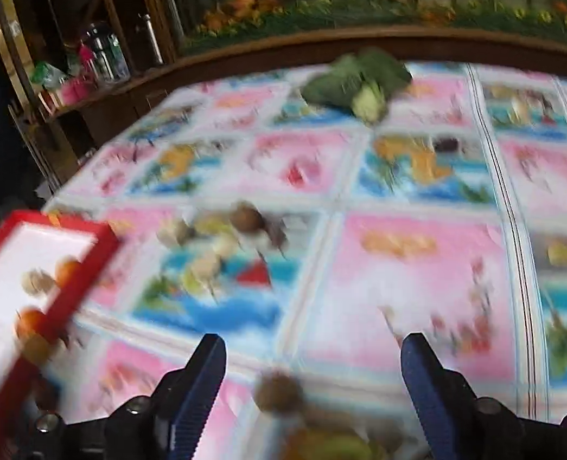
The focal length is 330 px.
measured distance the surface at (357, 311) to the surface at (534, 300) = 116 mm
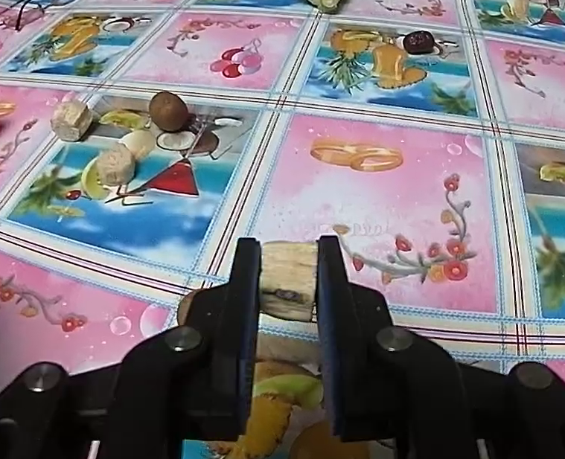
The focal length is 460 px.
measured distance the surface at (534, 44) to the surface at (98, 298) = 405 mm
